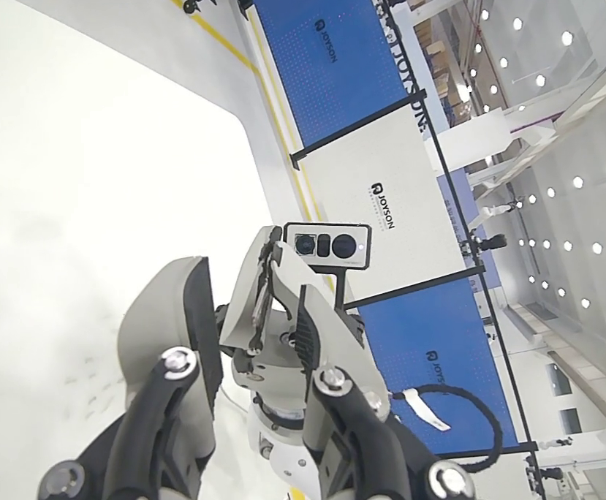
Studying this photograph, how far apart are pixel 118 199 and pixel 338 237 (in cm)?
21.3

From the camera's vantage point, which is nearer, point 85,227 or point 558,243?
point 85,227

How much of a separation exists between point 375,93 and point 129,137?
2845 mm

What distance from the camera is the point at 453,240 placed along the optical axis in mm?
2712

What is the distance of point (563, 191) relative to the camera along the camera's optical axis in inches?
238.73

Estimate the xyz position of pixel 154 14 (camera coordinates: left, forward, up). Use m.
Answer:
(0.773, 1.853, 1.233)

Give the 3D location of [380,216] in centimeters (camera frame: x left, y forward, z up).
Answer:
(-60.9, 290.2, 26.2)

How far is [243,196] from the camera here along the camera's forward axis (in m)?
0.576

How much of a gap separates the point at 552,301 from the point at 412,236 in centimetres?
526.6

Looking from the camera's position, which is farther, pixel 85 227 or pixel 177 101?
pixel 177 101

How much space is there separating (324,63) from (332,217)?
4.034 feet

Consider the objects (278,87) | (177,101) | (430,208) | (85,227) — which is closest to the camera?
(85,227)

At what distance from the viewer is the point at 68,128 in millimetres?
297

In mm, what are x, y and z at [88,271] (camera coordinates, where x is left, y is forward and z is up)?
(176, 269, -16)

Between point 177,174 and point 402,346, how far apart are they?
277.8 cm

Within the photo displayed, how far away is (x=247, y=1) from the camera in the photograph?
126.40 inches

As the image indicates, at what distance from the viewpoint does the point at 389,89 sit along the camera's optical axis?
2858 mm

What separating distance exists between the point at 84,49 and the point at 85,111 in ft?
0.253

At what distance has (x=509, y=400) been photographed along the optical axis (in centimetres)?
300.2

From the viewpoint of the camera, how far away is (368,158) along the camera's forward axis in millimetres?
2929

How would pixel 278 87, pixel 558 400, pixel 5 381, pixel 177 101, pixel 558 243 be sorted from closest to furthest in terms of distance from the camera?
pixel 5 381
pixel 177 101
pixel 278 87
pixel 558 400
pixel 558 243

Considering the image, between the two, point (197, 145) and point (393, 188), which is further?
point (393, 188)

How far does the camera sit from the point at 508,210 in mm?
6612
